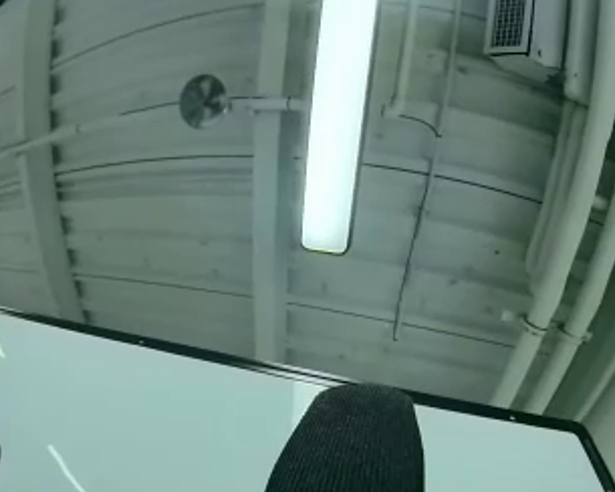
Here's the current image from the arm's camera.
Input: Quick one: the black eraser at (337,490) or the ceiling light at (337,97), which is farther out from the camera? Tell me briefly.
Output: The ceiling light is farther.
